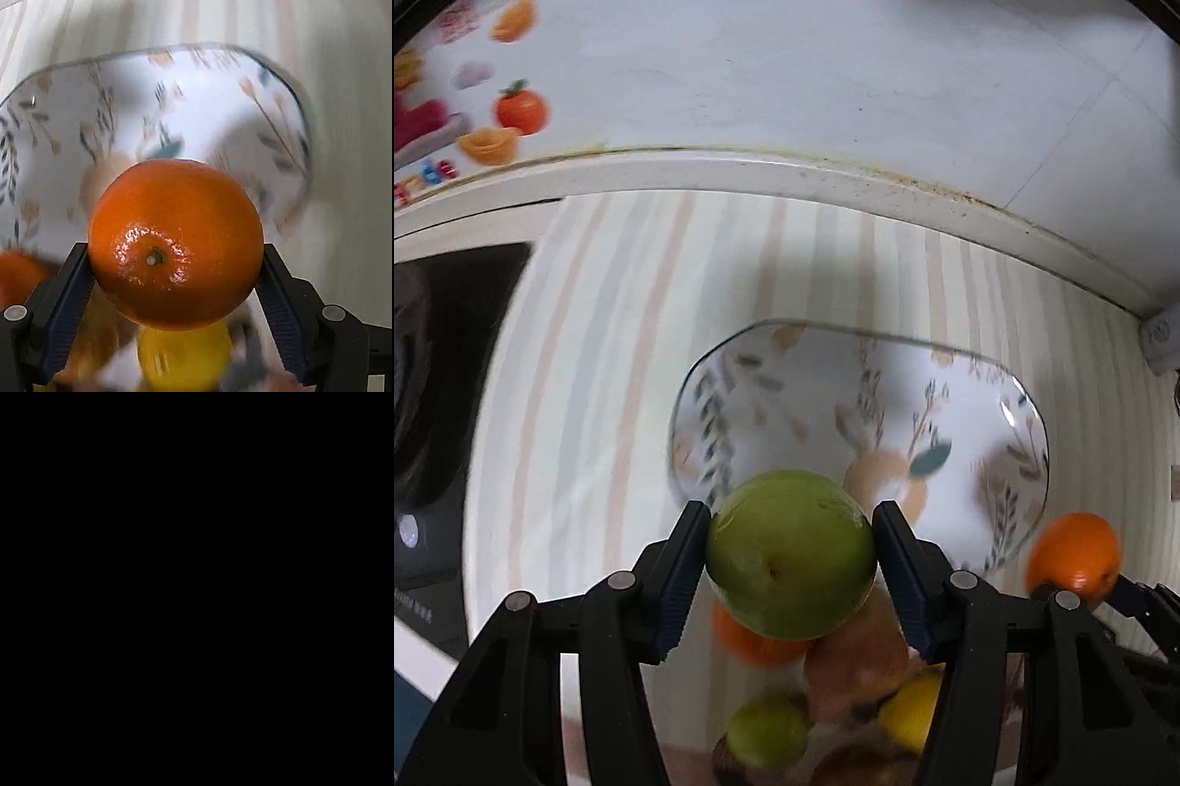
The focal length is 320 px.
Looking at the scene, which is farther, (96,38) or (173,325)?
(96,38)

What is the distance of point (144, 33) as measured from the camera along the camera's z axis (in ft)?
0.835

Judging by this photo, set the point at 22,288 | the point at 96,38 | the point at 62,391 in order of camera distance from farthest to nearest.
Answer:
the point at 96,38, the point at 62,391, the point at 22,288

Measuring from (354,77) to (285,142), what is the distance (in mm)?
80

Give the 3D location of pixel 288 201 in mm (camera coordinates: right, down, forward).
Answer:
(54, 4, 184)

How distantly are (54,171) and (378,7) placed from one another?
308 mm

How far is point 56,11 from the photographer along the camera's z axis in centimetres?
29.3

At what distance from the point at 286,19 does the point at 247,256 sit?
0.692ft

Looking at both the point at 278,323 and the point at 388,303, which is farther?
the point at 388,303

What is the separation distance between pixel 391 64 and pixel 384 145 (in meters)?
0.066

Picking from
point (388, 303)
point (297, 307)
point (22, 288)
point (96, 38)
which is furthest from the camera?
point (96, 38)

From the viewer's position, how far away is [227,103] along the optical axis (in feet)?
0.710

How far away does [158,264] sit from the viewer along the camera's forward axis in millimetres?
89

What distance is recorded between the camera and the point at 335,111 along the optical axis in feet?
0.672

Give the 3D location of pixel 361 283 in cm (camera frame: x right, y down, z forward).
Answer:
(10.8, 5.9, 18.6)

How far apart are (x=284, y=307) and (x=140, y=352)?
0.123 metres

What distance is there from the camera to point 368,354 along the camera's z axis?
0.188ft

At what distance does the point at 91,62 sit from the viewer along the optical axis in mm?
231

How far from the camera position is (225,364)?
6.64 inches

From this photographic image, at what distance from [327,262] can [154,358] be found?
120mm

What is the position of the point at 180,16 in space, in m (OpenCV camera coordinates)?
(-0.012, -0.154, 0.248)

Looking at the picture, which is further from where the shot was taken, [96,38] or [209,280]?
[96,38]

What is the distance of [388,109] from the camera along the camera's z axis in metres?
0.194
